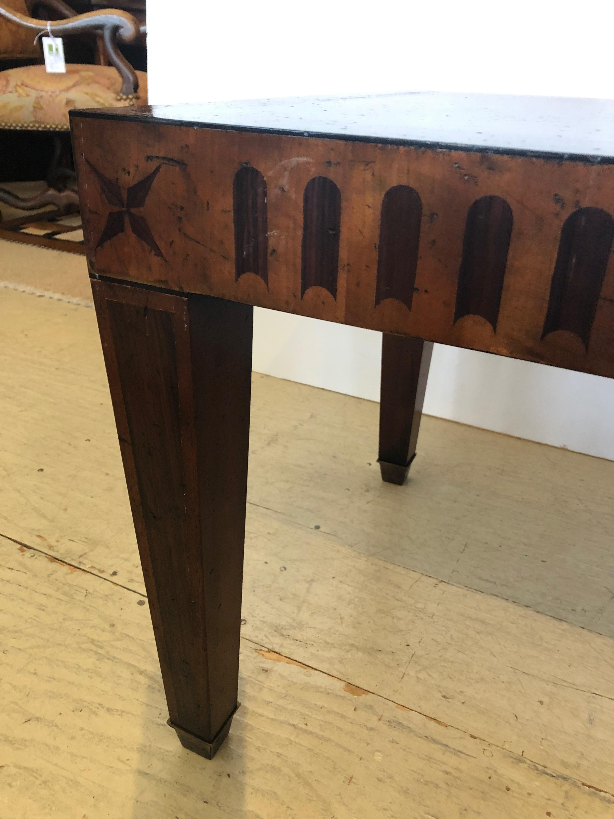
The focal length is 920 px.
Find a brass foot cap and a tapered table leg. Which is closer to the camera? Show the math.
Brass foot cap: at (202, 743), depth ≈ 73.0 cm
Tapered table leg: at (187, 482), depth ≈ 61.3 cm
Comparison: 61.3 < 73.0
Answer: tapered table leg
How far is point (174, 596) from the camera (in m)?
0.67
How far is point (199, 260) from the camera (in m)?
0.53
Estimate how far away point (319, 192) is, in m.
0.49
